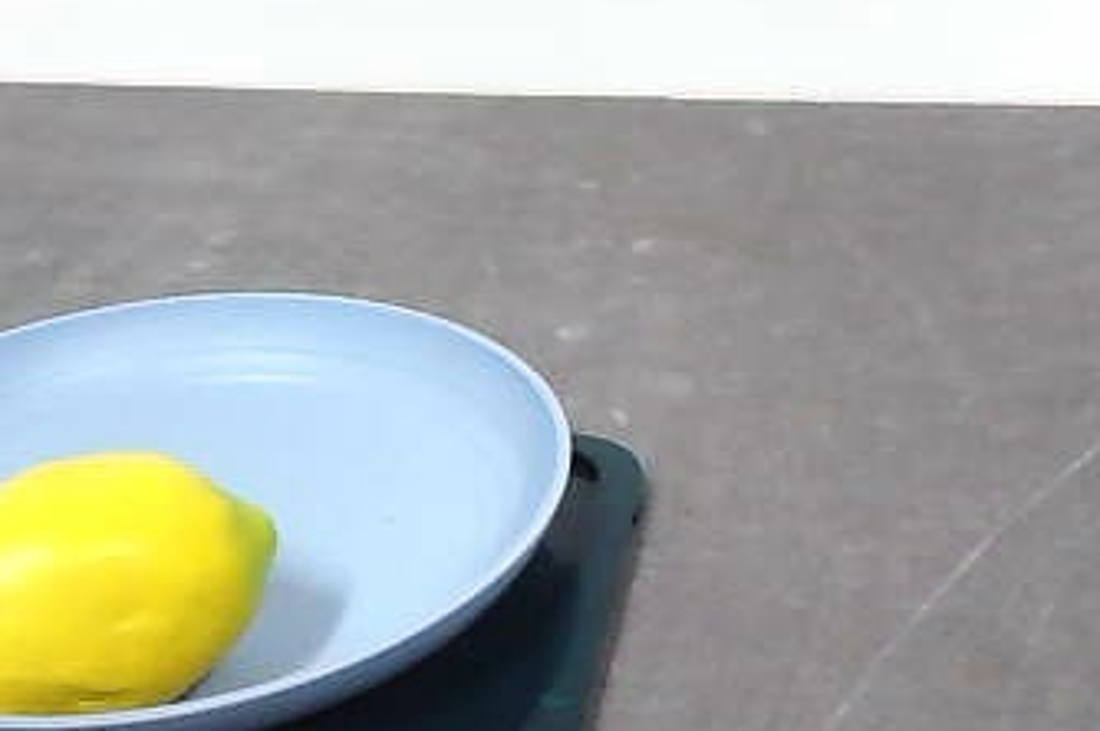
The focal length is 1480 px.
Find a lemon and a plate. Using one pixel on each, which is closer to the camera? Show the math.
Lemon: pixel (87, 584), depth ≈ 29.4 cm
Plate: pixel (400, 449), depth ≈ 40.7 cm
Compare the depths: 29.4 < 40.7
Closer to the camera: lemon
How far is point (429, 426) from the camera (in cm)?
41.0
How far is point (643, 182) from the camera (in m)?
0.63
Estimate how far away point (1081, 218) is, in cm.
58.2
